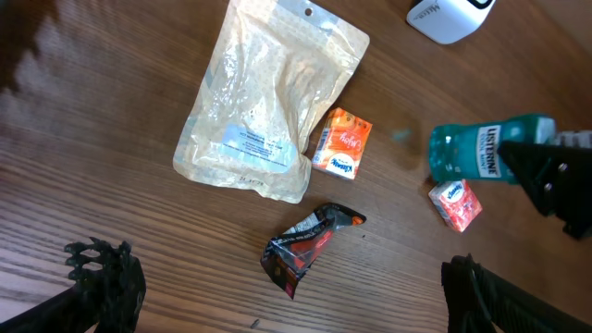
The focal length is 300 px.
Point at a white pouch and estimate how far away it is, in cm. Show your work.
Location: (289, 50)
Endpoints: (205, 74), (321, 117)
Apparent span = sqrt((321 - 205)^2 + (117 - 74)^2) = 124 px
Actual span ≈ 13.3 cm
Depth = focal length * actual span / apparent span = 300 * 13.3 / 124 = 32.2 cm
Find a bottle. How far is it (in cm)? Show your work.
Location: (465, 158)
Endpoints: (489, 123), (496, 180)
Apparent span = sqrt((496 - 489)^2 + (180 - 123)^2) = 57 px
Actual span ≈ 6.4 cm
Depth = focal length * actual span / apparent span = 300 * 6.4 / 57 = 33.7 cm
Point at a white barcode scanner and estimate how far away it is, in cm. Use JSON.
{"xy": [447, 18], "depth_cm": 38.6}
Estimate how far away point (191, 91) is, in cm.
31.3
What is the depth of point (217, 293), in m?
0.335
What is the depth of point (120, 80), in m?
0.289
